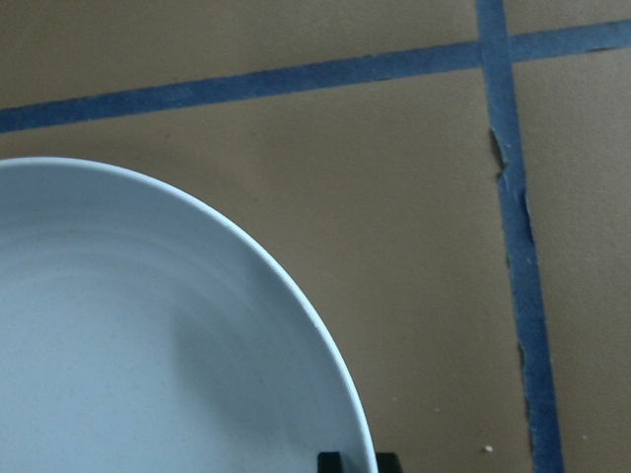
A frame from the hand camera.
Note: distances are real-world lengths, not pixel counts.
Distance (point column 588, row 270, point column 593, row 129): 5 centimeters
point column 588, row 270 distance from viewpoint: 16 centimeters
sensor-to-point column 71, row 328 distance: 17 centimeters
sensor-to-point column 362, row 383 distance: 16 centimeters
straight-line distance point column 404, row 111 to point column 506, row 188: 5 centimeters
